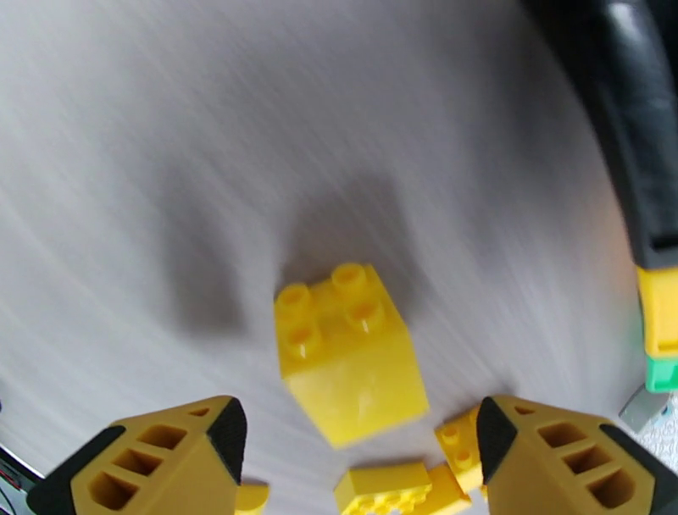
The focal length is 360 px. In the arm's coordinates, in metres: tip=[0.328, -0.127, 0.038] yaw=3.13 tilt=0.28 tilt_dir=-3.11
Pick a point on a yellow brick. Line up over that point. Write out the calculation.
Yellow brick: at (349, 368)
Where the gripper would land: (357, 423)
Error right in the picture: about -0.002 m
Error up in the picture: about 0.023 m
Picture right, in the arm's axes = (cos(yaw), sin(yaw)) = (cos(3.13), sin(3.13)) = (-1.000, 0.012)
Picture up, in the arm's axes = (-sin(yaw), cos(yaw)) = (-0.012, -1.000)
Move = error right * picture right + error up * picture up = -0.002 * (-1.000, 0.012) + 0.023 * (-0.012, -1.000) = (0.002, -0.023) m
Target = tip + move = (0.328, -0.127) + (0.002, -0.023) = (0.330, -0.150) m
Length of the move = sqrt(0.002^2 + (-0.023)^2) = 0.023 m
Lined up before moving (within 0.02 m)? 0.023 >= 0.02, so no
